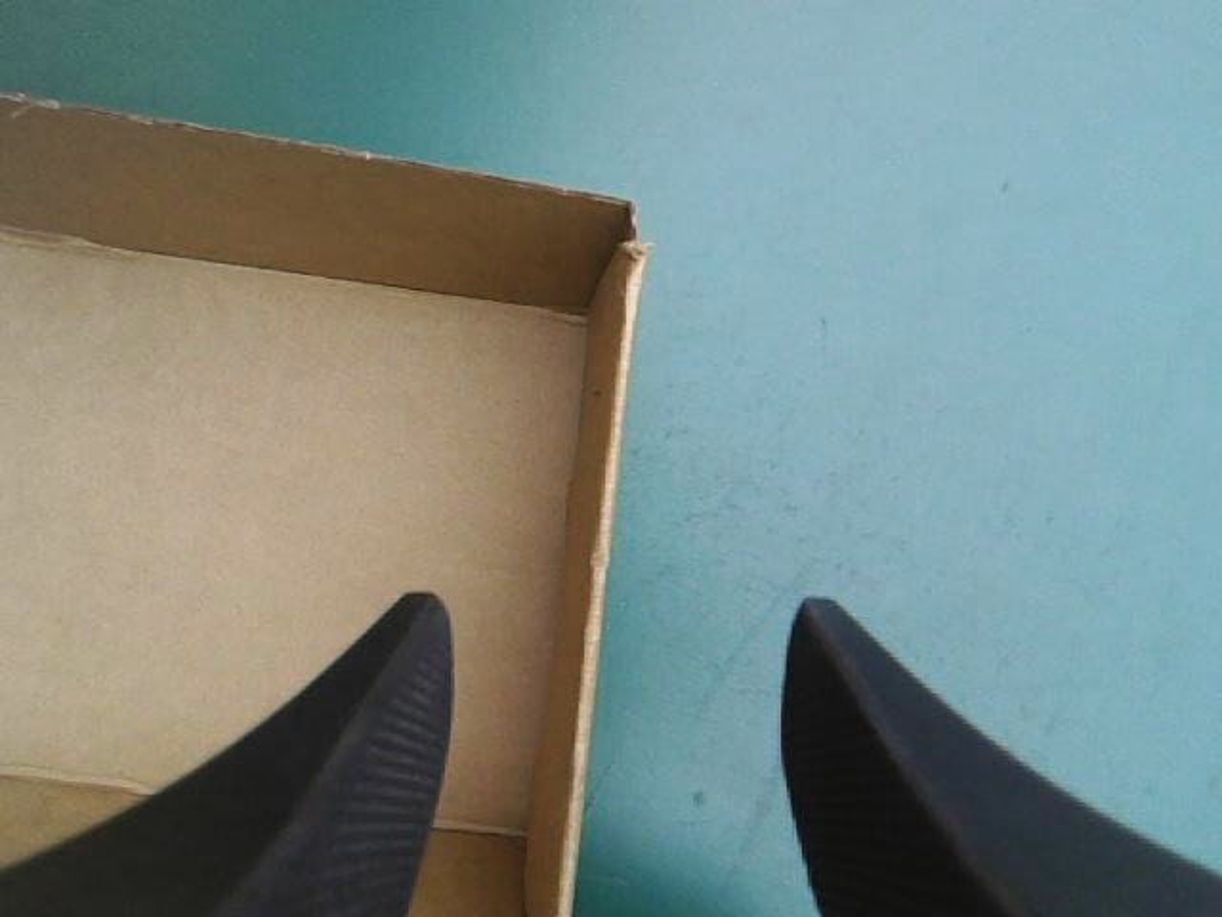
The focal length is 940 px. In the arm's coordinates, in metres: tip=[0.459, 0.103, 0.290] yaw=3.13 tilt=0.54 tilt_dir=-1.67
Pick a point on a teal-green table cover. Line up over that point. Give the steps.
Teal-green table cover: pixel (953, 287)
Going straight down, the gripper lands at: (576, 612)
Error right in the image ~ 0.133 m
Error up in the image ~ 0.119 m
Image right, in the arm's axes = (cos(yaw), sin(yaw)) = (cos(3.13), sin(3.13)) = (-1.000, 0.012)
Image up, in the arm's axes = (-sin(yaw), cos(yaw)) = (-0.012, -1.000)
Move = error right * image right + error up * image up = 0.133 * (-1.000, 0.012) + 0.119 * (-0.012, -1.000) = (-0.134, -0.117) m
Target = tip + move = (0.459, 0.103) + (-0.134, -0.117) = (0.325, -0.014) m
Length of the move = sqrt((-0.134)**2 + (-0.117)**2) = 0.178 m
Lined up already (within 0.02 m)? 0.178 >= 0.02, so no
